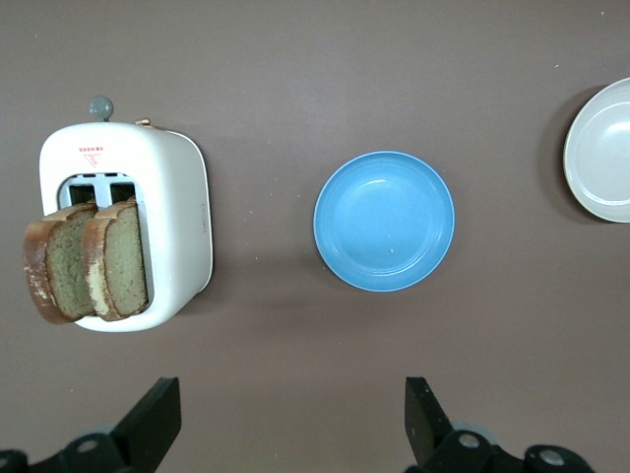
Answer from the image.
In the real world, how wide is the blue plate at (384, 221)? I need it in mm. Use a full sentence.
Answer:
The width across the blue plate at (384, 221) works out to 197 millimeters.
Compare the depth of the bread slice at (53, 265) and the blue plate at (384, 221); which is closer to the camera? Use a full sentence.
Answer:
Of the bread slice at (53, 265) and the blue plate at (384, 221), the lower depth value goes to the bread slice.
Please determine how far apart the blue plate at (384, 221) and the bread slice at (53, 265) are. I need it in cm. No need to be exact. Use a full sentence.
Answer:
The distance from the blue plate at (384, 221) to the bread slice at (53, 265) is 40 centimeters.
